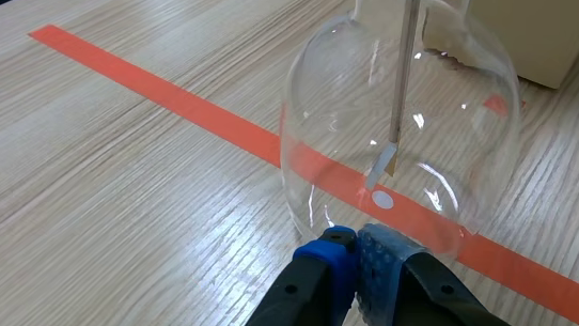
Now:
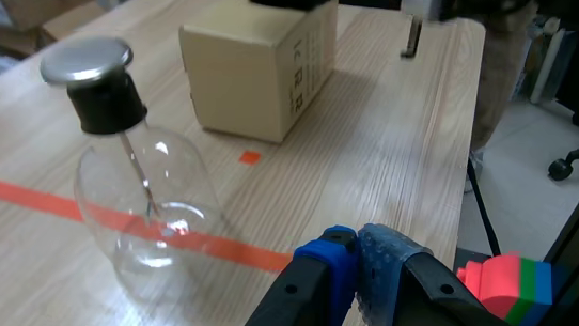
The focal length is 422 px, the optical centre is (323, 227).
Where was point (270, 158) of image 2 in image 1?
[540, 111]
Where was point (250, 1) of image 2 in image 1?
out of view
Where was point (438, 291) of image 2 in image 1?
on the gripper
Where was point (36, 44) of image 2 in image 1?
out of view
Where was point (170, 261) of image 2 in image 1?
hidden
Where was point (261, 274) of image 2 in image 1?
[553, 319]
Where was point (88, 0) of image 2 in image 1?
out of view
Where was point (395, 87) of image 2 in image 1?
out of view
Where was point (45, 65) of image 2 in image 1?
out of view
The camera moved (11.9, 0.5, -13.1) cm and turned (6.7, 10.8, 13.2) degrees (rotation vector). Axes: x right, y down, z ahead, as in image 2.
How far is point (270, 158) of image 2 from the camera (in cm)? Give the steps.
In image 1: (540, 111)
Lens distortion: small
Corrected for the turn = (540, 111) rotated by (-6.7, -10.8, -13.2) degrees = (420, 135)
Disparity in x = 420 - 270 = 150 px
Pixels from centre = 420 - 323 = 97 px
Depth = (focal length · move right - pixels from centre · move ahead) / disparity = (422 · 11.9 - 97 · (-13.1)) / 150 = (5021.8 - (-1270.7)) / 150 = 6292.5 / 150 = 42.0 cm
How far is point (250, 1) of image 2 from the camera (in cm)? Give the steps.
In image 1: out of view, so can't triangulate
Estimated depth ≈ 41.7 cm
